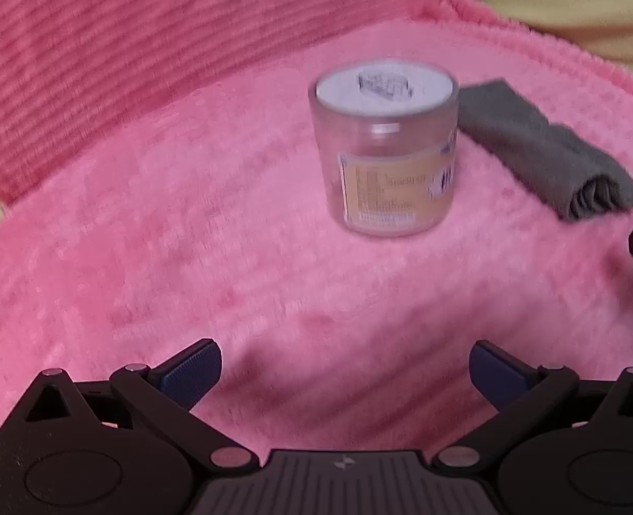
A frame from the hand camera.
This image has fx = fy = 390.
Prompt: From where the camera is, is the spot at pixel (361, 106) the more distant one compared to the spot at pixel (59, 220)?
Response: No

Prompt: I'm trying to tell which is farther from the camera, the spot at pixel (89, 136) or the spot at pixel (140, 221).
Response: The spot at pixel (89, 136)

Prompt: How far into the scene is the spot at pixel (73, 268), counting from the camera?
Response: 275 mm

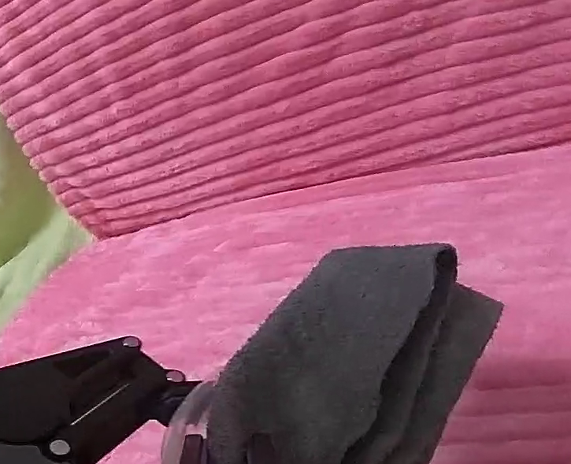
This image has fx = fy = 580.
Prompt: From where the camera is, is the spot at pixel (524, 382) the more distant one compared to the spot at pixel (221, 281)?
Response: No

Prompt: I'm trying to tell which is farther from the camera, the spot at pixel (76, 127) or the spot at pixel (239, 258).
Response: The spot at pixel (76, 127)

Prompt: How far into the scene is the spot at pixel (96, 147), counting from the camera?
Response: 590 mm

